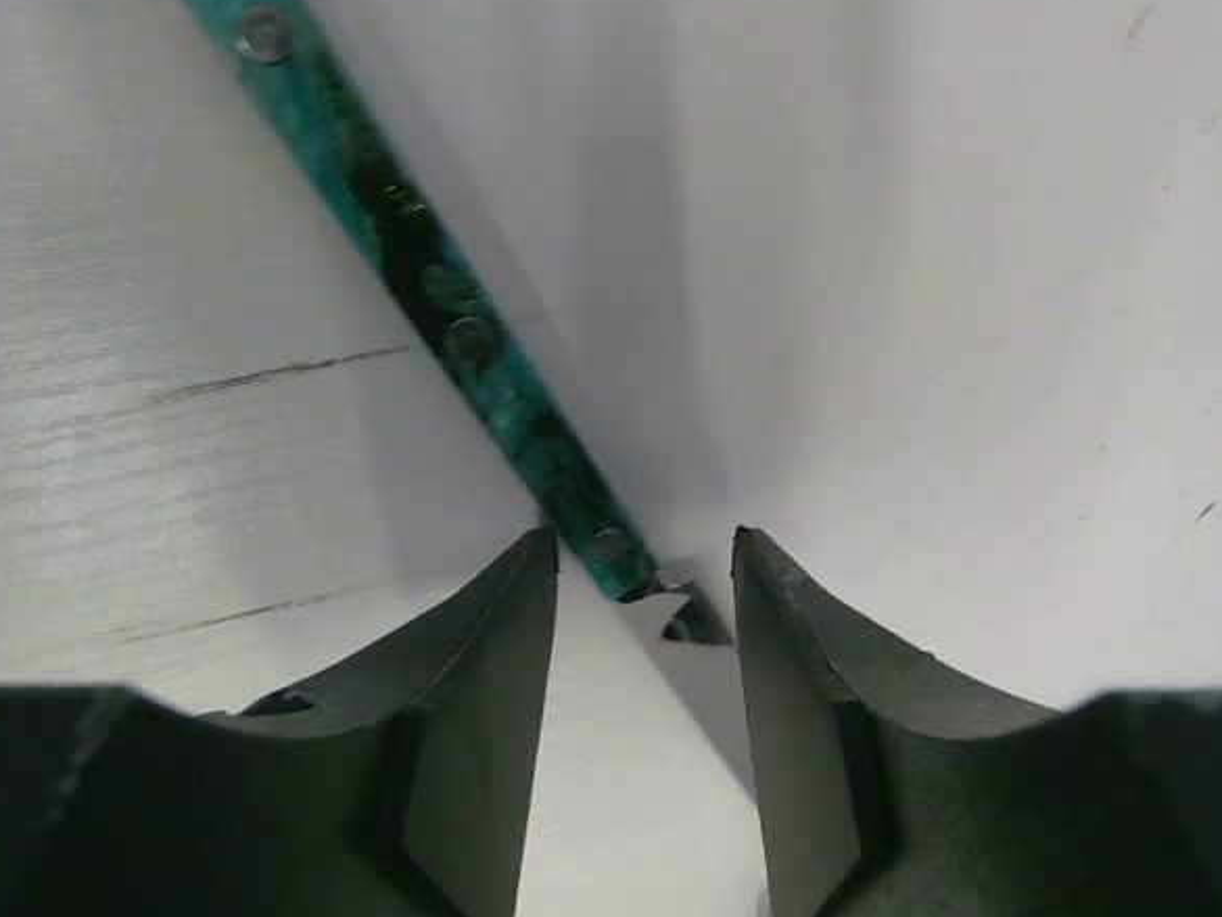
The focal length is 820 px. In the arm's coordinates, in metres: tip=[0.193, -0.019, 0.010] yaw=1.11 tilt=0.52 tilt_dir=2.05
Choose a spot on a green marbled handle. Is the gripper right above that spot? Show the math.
Green marbled handle: at (423, 280)
Spot straight below the gripper: (639, 544)
Error right in the picture: about -0.032 m
Error up in the picture: about 0.052 m
Picture right, in the arm's axes = (cos(yaw), sin(yaw)) = (cos(1.11), sin(1.11)) = (0.445, 0.896)
Picture up, in the arm's axes = (-sin(yaw), cos(yaw)) = (-0.896, 0.445)
Move = error right * picture right + error up * picture up = -0.032 * (0.445, 0.896) + 0.052 * (-0.896, 0.445) = (-0.061, -0.006) m
New position = tip + move = (0.193, -0.019) + (-0.061, -0.006) = (0.132, -0.025) m
Length of the move = sqrt((-0.061)^2 + (-0.006)^2) = 0.061 m
Lined up (within 0.02 m)? 0.061 >= 0.02, so no
